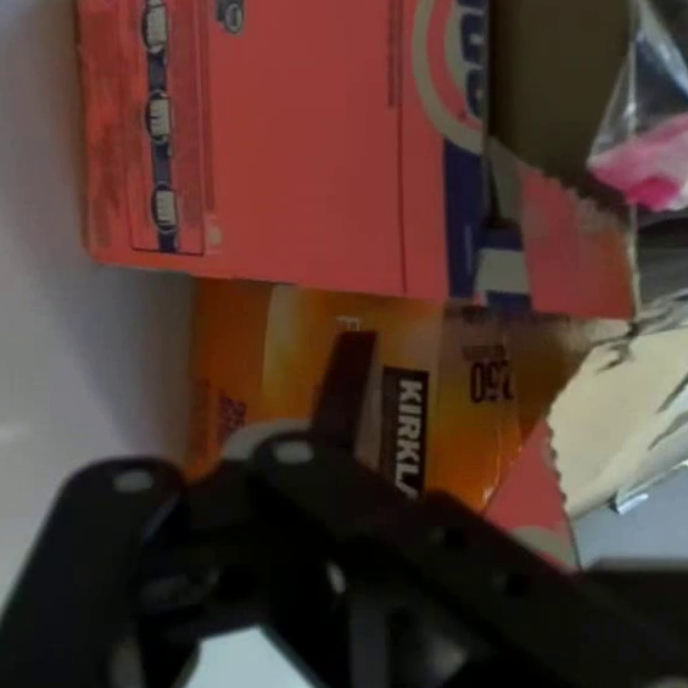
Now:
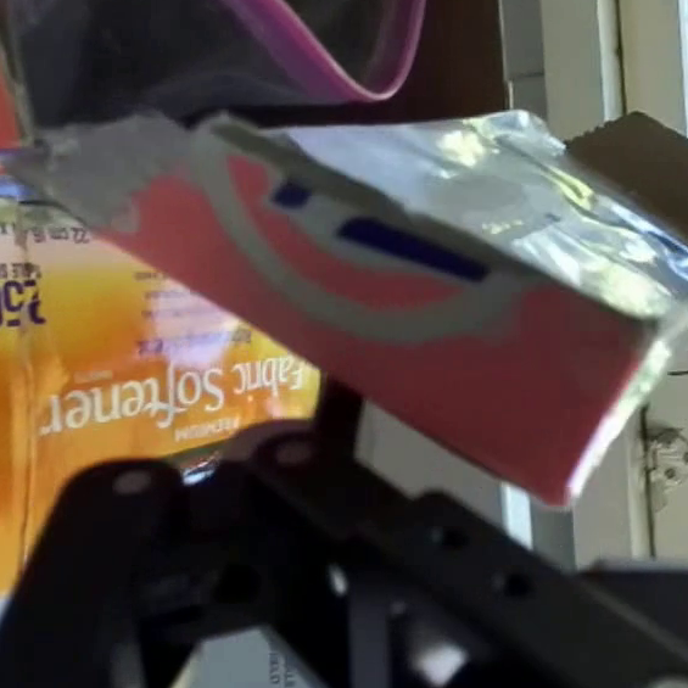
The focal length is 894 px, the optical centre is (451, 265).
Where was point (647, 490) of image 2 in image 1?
out of view
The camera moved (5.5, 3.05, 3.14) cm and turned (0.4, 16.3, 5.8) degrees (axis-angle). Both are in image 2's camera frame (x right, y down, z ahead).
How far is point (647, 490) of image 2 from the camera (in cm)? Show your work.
In image 1: out of view, so can't triangulate
Depth ≈ 69.0 cm
